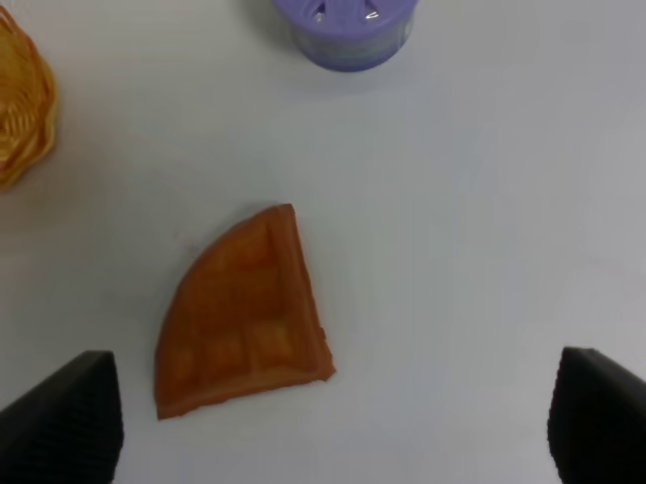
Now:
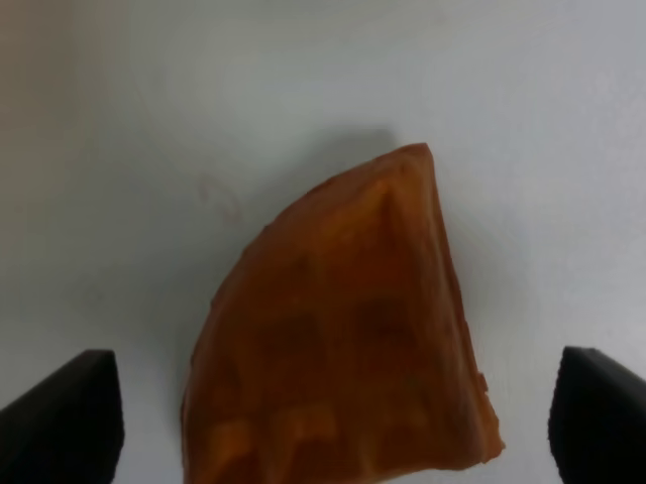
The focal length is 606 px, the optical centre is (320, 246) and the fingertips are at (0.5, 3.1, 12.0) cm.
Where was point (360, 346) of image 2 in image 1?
[253, 301]
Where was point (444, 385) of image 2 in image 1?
[297, 324]
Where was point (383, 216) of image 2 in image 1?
[268, 239]
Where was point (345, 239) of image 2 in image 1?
[247, 248]
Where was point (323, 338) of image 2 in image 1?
[234, 297]
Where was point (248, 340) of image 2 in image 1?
[195, 298]
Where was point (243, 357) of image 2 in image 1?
[192, 307]
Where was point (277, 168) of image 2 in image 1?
[217, 222]
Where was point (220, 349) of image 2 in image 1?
[180, 303]
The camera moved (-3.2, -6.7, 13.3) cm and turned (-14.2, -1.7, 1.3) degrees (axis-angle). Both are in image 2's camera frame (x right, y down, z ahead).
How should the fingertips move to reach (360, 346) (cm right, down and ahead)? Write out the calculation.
Same point in image 1: (253, 301)
Lens distortion: small
Without the rotation = (253, 301) rotated by (14.2, 1.7, -1.3) degrees = (270, 151)
Disparity in y = 151 - 346 = -195 px
Pixels from centre = 151 - 246 = -95 px
Depth = (focal length × move down - pixels from centre × move ahead) / disparity = (606 × (-6.7) - (-95) × 13.3) / (-195) = (-4060.2 - (-1263.5)) / (-195) = -2796.7 / (-195) = 14.3 cm
Right of the camera = (x - centre x) × depth / focal length = (360 - 320) × 14.3 / 606 = 0.9 cm
Down from the camera = (y - centre y) × depth / focal length = (346 - 246) × 14.3 / 606 = 2.4 cm
Offset = (right, down, depth) - fingertips = (0.9, 2.4, 14.3) - (0.5, 3.1, 12.0) = (0.4, -0.7, 2.3) cm
Between the fingers? no
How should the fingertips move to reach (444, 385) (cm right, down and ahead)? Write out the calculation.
Same point in image 1: (297, 324)
Lens distortion: small
Without the rotation = (297, 324) rotated by (14.2, 1.7, -1.3) degrees = (315, 173)
Disparity in y = 173 - 385 = -212 px
Pixels from centre = 173 - 246 = -73 px
Depth = (focal length × move down - pixels from centre × move ahead) / disparity = (606 × (-6.7) - (-73) × 13.3) / (-212) = (-4060.2 - (-970.9)) / (-212) = -3089.3 / (-212) = 14.6 cm
Right of the camera = (x - centre x) × depth / focal length = (444 - 320) × 14.6 / 606 = 3.0 cm
Down from the camera = (y - centre y) × depth / focal length = (385 - 246) × 14.6 / 606 = 3.3 cm
Offset = (right, down, depth) - fingertips = (3.0, 3.3, 14.6) - (0.5, 3.1, 12.0) = (2.5, 0.2, 2.6) cm
Between the fingers? no
